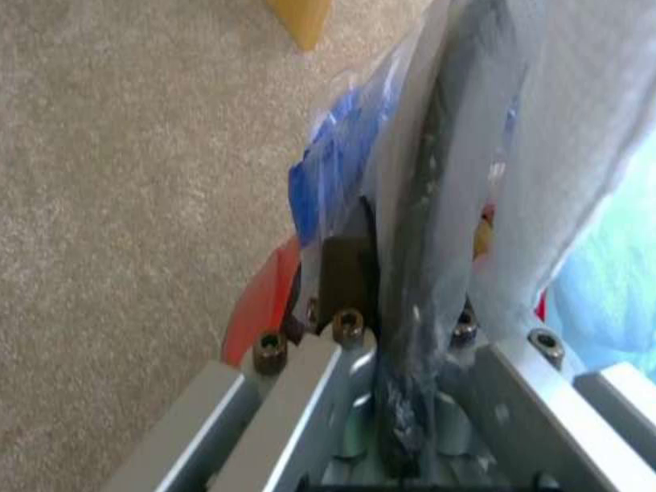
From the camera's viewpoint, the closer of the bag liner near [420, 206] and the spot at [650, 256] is the bag liner near [420, 206].
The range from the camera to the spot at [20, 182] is 39.8 cm.
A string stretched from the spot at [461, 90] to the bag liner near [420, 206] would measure 2.0 cm.
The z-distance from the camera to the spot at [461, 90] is 8.2 cm.
